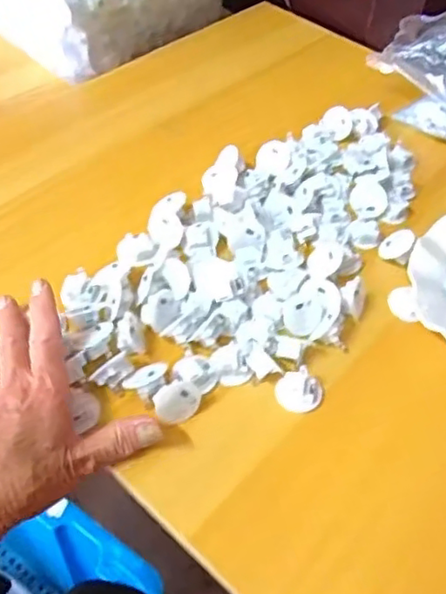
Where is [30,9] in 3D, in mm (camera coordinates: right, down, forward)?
(-222, -331, 717)

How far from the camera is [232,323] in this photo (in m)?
0.478

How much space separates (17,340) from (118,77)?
423 mm

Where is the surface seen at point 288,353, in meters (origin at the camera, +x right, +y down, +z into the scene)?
(0.048, 0.041, 0.456)

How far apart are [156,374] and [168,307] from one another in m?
0.067

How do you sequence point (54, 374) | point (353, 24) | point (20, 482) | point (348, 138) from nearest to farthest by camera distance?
point (20, 482) < point (54, 374) < point (348, 138) < point (353, 24)

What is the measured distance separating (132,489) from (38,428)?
73 millimetres

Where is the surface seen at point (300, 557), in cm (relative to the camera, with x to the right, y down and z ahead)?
(4.7, 15.9, 38.0)

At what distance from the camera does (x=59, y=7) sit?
0.683 meters

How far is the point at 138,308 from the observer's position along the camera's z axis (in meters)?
0.479

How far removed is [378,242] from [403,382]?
139 mm

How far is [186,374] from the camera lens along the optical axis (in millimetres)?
442

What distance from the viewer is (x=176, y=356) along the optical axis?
1.534 ft

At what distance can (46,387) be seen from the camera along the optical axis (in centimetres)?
39.9

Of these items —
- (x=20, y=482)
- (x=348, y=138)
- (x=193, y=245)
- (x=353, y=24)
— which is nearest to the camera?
(x=20, y=482)

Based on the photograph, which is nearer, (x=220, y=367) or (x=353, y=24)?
(x=220, y=367)

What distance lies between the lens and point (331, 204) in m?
0.568

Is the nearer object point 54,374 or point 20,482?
point 20,482

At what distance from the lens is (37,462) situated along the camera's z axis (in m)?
0.367

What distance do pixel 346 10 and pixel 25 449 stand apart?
2.268 ft

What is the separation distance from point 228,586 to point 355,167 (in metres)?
0.393

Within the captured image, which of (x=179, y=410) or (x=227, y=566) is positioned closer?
(x=227, y=566)

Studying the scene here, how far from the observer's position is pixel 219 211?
0.544 m
